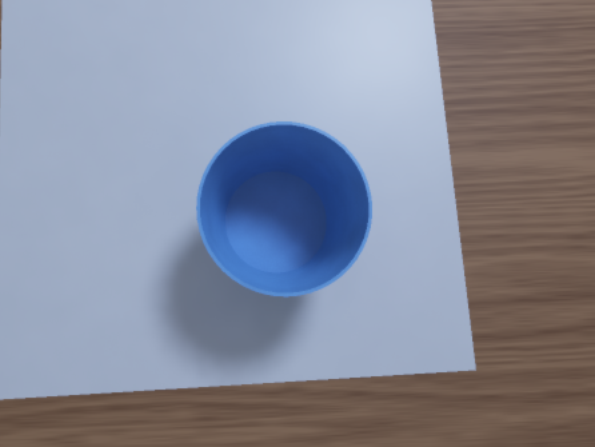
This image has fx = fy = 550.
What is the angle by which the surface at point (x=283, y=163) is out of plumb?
7°
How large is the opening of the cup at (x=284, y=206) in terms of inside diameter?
3.5 inches
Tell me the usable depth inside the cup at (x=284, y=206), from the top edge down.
3.4 inches
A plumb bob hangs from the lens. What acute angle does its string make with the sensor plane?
83°
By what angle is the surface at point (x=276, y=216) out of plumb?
90°
